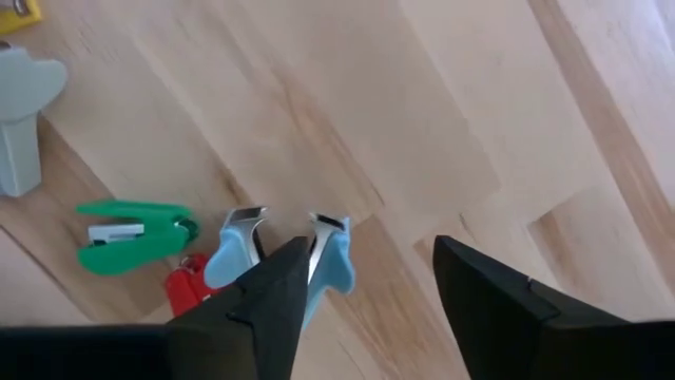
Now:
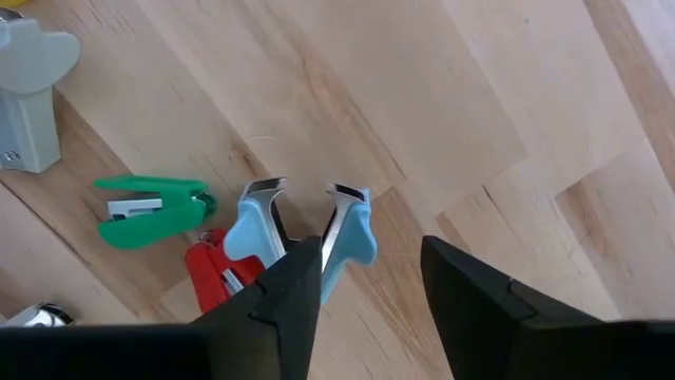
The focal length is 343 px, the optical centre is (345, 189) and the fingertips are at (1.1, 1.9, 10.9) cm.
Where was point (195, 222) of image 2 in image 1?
[177, 247]
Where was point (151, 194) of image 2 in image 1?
[133, 220]
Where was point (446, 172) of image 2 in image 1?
[424, 201]
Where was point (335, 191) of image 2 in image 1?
[316, 220]
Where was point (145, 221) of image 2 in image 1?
[125, 246]
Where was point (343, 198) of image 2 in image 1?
[324, 227]
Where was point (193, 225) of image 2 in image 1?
[175, 251]
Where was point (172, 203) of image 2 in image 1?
[154, 229]
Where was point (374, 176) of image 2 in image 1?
[355, 205]
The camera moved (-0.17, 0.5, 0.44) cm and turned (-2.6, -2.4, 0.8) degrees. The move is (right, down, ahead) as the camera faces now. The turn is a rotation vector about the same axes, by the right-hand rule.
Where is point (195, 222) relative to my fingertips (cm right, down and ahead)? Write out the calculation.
In image 1: (177, 247)
Lens distortion: small, but the parallax is too slight for a reliable depth
Depth ≈ 12.8 cm
Right of the camera = (x - centre x) × depth / focal length = (195 - 345) × 12.8 / 343 = -5.6 cm
Down from the camera = (y - centre y) × depth / focal length = (222 - 189) × 12.8 / 343 = 1.2 cm
From the fingertips = (right, down, depth) - fingertips = (-5.6, 1.2, 12.8) - (1.1, 1.9, 10.9) = (-6.7, -0.7, 1.9) cm
If I closed now, would that point be between the fingertips? no
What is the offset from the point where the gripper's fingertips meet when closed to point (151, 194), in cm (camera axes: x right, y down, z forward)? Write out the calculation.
In image 1: (133, 220)
Lens distortion: small
With the camera's turn undone = (133, 220) rotated by (2.6, 2.4, -0.8) degrees = (153, 207)
Parallax in y = 207 - 194 = 13 px
Pixels from centre = 207 - 189 = 18 px
Depth = (focal length × move down - pixels from centre × move ahead) / parallax = (343 × 0.5 - 18 × 0.44) / 13 = (171.5 - 7.92) / 13 = 163.58 / 13 = 12.6 cm
Right of the camera = (x - centre x) × depth / focal length = (151 - 345) × 12.6 / 343 = -7.1 cm
Down from the camera = (y - centre y) × depth / focal length = (194 - 189) × 12.6 / 343 = 0.2 cm
From the fingertips = (right, down, depth) - fingertips = (-7.1, 0.2, 12.6) - (1.1, 1.9, 10.9) = (-8.2, -1.7, 1.7) cm
If I closed now, would that point be between the fingertips? no
